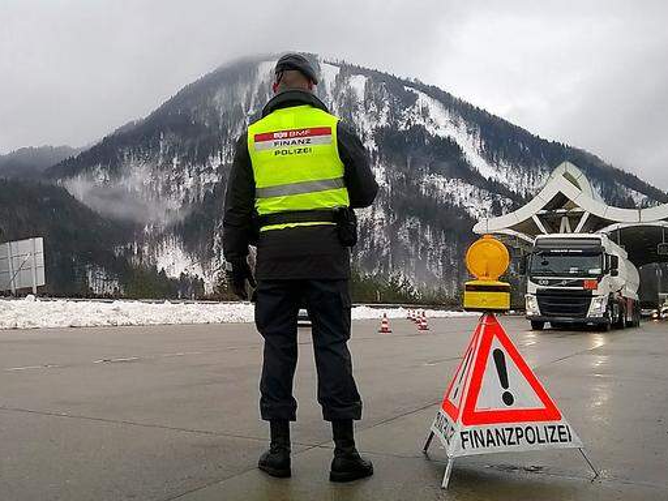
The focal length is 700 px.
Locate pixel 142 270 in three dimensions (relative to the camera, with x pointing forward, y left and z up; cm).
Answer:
(7566, 2072, -219)

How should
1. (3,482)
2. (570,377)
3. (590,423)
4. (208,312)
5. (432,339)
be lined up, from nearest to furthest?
(3,482), (590,423), (570,377), (432,339), (208,312)

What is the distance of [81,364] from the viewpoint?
357 inches

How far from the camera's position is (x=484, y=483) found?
354cm

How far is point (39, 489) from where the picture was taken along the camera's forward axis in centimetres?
328

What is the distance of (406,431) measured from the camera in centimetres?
489

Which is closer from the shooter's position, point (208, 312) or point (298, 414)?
point (298, 414)

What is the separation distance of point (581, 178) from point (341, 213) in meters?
61.7

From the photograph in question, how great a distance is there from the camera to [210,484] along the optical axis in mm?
3433

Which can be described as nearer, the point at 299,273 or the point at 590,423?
the point at 299,273

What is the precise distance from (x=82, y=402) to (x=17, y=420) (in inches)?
36.6

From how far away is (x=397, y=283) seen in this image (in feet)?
263

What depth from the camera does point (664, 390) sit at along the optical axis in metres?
7.31

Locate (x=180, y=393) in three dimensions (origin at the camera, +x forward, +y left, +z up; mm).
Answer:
(6608, 1449, -1350)

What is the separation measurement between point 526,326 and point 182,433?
2624 cm

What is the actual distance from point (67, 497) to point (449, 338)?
15025 mm

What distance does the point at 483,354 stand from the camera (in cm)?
380

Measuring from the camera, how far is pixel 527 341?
17214 mm

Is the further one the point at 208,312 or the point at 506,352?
the point at 208,312

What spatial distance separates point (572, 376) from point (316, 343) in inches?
228

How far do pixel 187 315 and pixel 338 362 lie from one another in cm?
2291

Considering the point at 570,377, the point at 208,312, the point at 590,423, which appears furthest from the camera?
the point at 208,312

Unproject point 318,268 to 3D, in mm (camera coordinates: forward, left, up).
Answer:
(3632, 78, -91)
